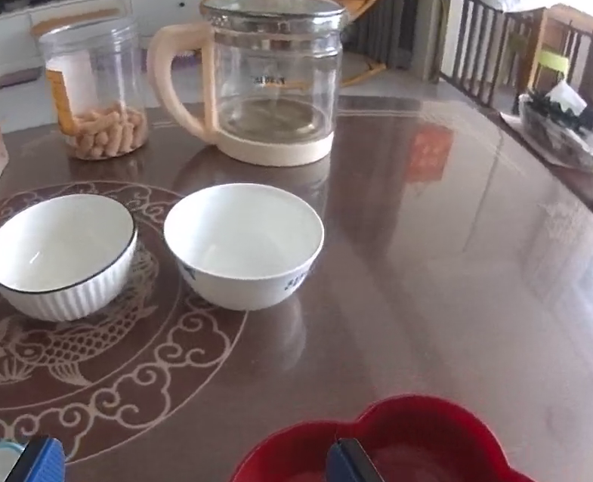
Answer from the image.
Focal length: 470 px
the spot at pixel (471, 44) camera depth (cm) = 209
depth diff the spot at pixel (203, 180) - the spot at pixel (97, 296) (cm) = 20
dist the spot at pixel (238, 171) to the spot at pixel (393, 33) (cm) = 228
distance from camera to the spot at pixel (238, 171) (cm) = 50
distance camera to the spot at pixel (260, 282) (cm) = 29
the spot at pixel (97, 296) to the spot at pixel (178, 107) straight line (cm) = 28
